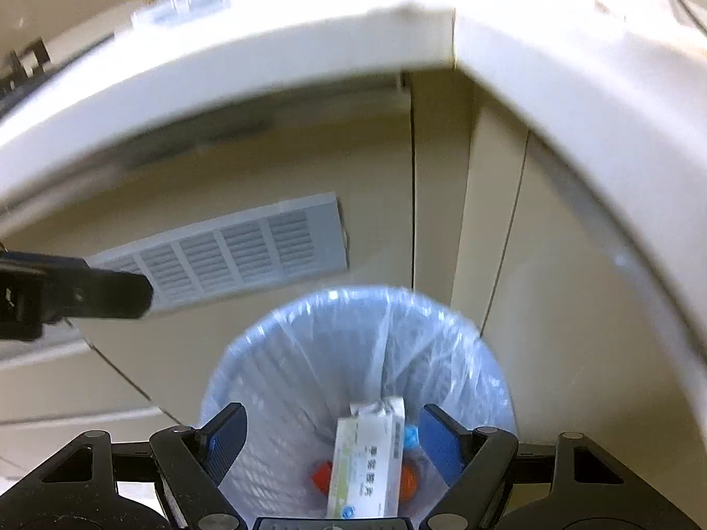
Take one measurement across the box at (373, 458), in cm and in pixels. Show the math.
Real span ≈ 6.7 cm
Endpoints: (333, 455), (403, 461)
Span in pixels = sqrt((403 - 333)^2 + (461 - 455)^2) = 70 px
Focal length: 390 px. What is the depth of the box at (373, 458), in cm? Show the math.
Distance from the camera = focal length * real span / span in pixels = 390 * 6.7 / 70 = 37.3 cm
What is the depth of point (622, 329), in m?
0.133
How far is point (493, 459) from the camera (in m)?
0.078
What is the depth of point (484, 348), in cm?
29.1
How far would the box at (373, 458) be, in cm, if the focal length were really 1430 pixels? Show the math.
Distance from the camera = focal length * real span / span in pixels = 1430 * 6.7 / 70 = 136.9 cm
